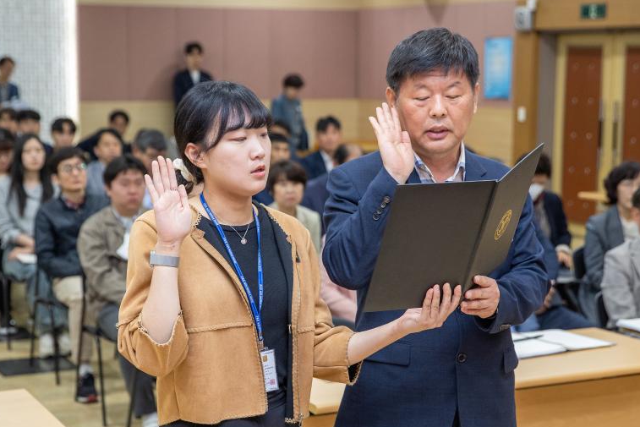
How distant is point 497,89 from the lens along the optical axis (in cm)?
1164

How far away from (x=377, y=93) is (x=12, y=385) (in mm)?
9217

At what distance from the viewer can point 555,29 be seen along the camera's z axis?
1074 cm

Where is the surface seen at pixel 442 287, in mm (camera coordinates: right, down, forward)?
(226, 135, 1804)

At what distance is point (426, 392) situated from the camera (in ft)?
6.53

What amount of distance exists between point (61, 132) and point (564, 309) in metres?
4.92

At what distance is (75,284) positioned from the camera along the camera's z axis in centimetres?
543

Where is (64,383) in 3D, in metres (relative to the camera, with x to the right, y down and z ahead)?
(-1.42, 0.95, 5.47)

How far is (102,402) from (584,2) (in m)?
7.41

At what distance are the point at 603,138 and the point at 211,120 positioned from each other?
9289mm

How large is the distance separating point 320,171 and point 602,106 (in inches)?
150

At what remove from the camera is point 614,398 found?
3.47 metres

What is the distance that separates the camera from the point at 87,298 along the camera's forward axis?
5.04 metres

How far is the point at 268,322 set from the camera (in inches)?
74.7

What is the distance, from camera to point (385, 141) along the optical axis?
1.83 meters

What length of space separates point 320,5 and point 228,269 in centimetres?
1260

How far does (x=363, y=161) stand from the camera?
2.02 m

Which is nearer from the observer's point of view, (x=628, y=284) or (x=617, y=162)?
(x=628, y=284)

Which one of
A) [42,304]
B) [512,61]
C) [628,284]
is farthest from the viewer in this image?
[512,61]

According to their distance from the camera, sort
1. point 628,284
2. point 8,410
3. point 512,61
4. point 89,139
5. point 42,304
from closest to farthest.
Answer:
point 8,410 → point 628,284 → point 42,304 → point 89,139 → point 512,61

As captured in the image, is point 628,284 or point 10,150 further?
point 10,150

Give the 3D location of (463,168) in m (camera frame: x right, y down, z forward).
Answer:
(0.30, -0.09, 2.05)

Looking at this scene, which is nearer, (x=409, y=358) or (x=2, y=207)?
(x=409, y=358)
